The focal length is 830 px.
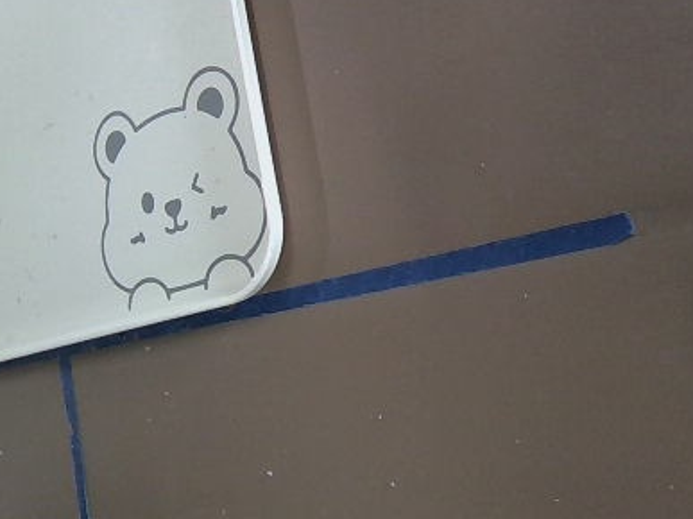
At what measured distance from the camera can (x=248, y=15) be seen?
1.241 feet

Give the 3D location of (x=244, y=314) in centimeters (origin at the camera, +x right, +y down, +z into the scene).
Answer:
(-4.7, 2.5, 38.4)

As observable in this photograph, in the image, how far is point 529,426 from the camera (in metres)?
0.298

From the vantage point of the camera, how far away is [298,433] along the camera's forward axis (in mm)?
366

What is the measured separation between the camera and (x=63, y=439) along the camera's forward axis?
470mm

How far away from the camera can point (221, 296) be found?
390mm

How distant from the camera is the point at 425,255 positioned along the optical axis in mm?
324

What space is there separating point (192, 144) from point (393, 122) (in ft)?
0.375

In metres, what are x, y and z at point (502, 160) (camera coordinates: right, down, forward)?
(0.058, -0.037, 0.303)

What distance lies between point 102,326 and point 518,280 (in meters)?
0.234

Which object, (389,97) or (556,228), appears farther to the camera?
(389,97)

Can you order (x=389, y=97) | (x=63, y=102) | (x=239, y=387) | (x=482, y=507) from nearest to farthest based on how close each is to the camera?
(x=482, y=507)
(x=389, y=97)
(x=239, y=387)
(x=63, y=102)

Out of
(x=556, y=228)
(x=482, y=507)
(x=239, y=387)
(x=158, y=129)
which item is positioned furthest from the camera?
(x=158, y=129)

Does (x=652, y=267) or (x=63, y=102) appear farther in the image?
(x=63, y=102)

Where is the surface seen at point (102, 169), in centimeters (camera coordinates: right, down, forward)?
(-12.6, -4.7, 44.1)

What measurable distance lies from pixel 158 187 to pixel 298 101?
9.5 centimetres

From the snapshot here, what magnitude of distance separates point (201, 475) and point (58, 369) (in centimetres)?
12.0

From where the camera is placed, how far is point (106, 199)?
1.444ft

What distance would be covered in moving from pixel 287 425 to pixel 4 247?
0.228 meters

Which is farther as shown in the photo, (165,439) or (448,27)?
(165,439)

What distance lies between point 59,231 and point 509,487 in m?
0.287

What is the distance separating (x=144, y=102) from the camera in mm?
420

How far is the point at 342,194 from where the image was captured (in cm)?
34.8
